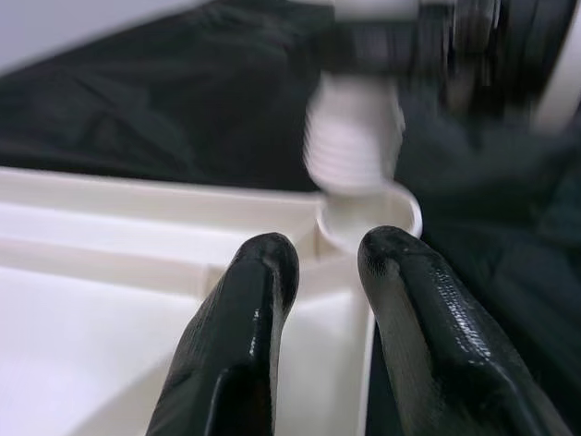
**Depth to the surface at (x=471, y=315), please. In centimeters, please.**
6.2cm

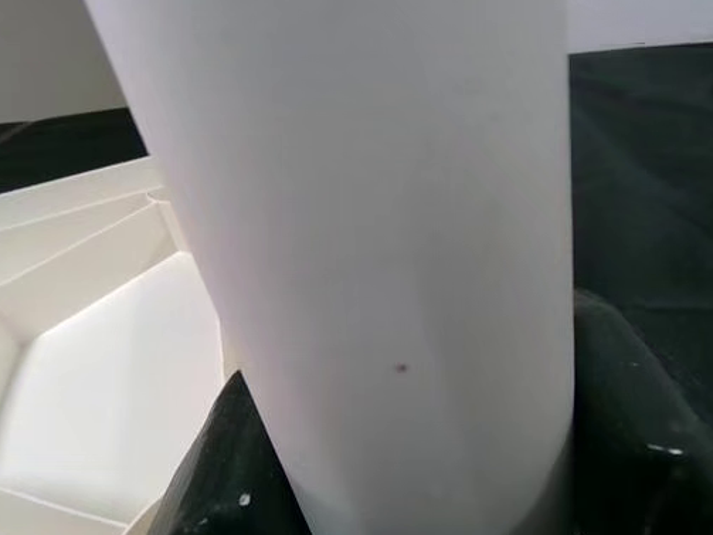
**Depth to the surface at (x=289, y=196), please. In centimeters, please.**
5.2cm

